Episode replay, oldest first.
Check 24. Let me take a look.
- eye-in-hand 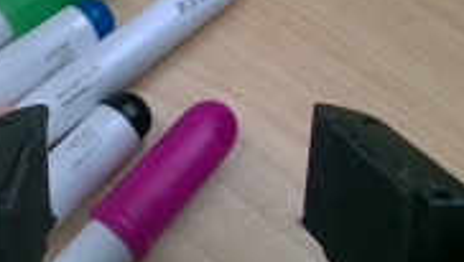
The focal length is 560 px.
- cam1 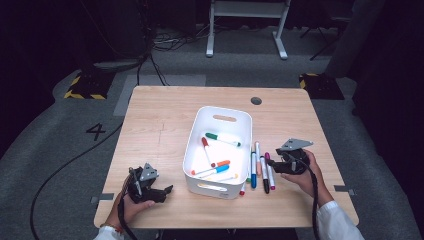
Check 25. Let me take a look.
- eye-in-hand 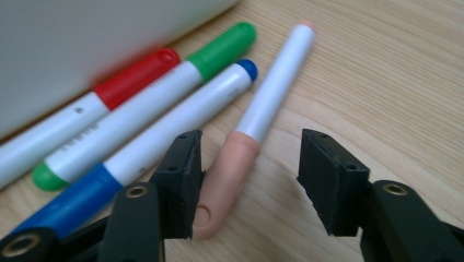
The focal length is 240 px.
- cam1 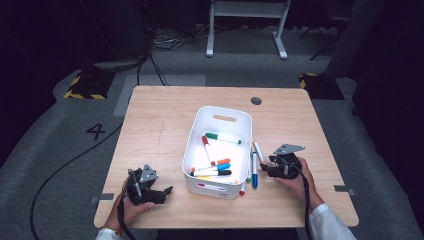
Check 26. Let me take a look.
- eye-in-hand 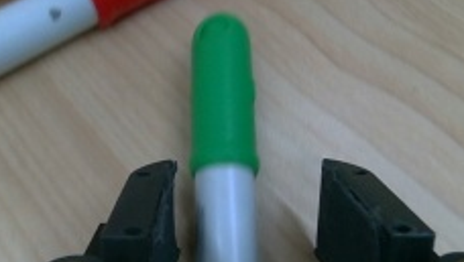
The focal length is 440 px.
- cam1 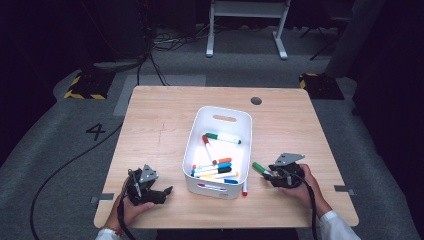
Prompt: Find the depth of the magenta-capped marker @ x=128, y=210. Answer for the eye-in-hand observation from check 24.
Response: The magenta-capped marker @ x=128, y=210 sits about 13.0 cm away.

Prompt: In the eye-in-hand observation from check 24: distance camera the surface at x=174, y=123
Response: About 14.6 cm.

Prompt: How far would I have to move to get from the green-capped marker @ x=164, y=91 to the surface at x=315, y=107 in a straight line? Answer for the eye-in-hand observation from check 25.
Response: roughly 8.1 cm

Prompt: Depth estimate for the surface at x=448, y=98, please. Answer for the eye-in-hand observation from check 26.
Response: Roughly 13.7 cm from the viewpoint.

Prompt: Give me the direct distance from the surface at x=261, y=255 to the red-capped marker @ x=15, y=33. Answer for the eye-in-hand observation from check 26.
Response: 8.6 cm

